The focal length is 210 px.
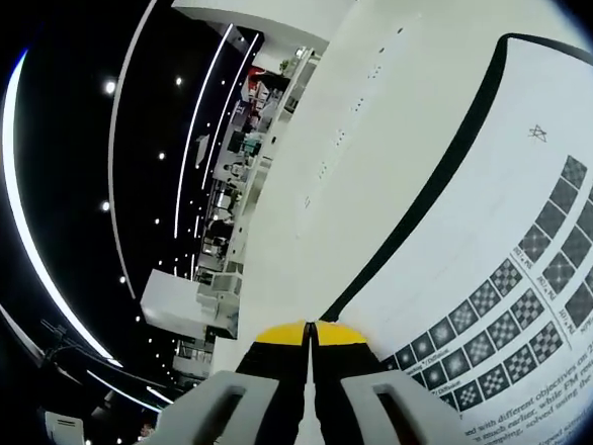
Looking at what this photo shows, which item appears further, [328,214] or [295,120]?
[295,120]

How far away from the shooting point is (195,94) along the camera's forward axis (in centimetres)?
376.5

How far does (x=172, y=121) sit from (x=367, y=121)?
14.973 feet

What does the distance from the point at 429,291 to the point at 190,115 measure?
5230mm

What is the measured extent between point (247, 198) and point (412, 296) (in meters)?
2.598

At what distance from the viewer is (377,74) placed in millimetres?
166

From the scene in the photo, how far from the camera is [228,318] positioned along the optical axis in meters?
3.588

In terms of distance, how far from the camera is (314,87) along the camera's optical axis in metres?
0.487

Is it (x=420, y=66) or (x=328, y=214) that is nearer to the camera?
(x=420, y=66)

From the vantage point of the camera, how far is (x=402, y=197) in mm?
105

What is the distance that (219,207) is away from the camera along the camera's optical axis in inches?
215.27

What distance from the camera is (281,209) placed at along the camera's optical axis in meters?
0.388

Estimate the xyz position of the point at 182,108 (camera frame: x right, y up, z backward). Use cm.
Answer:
(-240.2, 240.0, -356.2)

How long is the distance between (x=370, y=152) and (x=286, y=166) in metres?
0.340

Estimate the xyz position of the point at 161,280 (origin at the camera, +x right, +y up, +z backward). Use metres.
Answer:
(-2.951, -1.227, -3.851)

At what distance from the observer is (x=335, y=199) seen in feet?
0.616

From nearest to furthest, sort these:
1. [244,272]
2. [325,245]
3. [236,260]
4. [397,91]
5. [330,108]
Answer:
[397,91]
[325,245]
[330,108]
[244,272]
[236,260]

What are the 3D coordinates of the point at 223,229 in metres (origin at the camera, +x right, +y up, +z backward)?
(-1.629, -0.137, -4.555)

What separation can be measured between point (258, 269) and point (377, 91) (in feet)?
1.315

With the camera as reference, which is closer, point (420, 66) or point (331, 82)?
point (420, 66)

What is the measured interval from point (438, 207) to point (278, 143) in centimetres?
211.4

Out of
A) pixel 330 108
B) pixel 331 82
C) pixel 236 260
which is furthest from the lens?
pixel 236 260

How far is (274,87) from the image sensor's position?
359.3 centimetres
